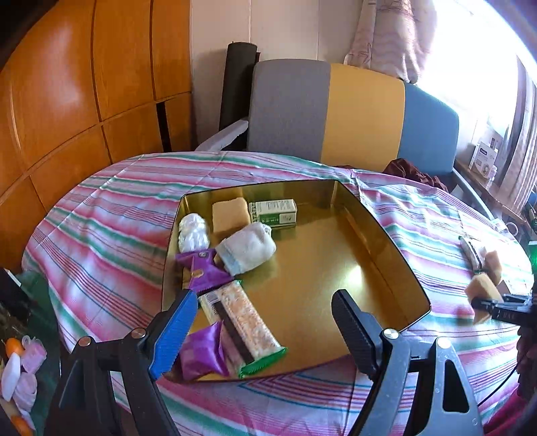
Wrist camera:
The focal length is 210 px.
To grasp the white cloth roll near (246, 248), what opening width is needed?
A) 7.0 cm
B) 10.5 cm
A

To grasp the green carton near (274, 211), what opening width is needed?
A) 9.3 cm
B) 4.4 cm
B

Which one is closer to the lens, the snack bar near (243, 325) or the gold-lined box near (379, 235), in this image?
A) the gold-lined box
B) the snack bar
B

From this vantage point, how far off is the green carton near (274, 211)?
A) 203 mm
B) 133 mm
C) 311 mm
C

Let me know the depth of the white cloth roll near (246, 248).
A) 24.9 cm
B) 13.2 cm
A

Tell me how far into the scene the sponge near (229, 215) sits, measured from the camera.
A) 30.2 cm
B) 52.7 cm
A

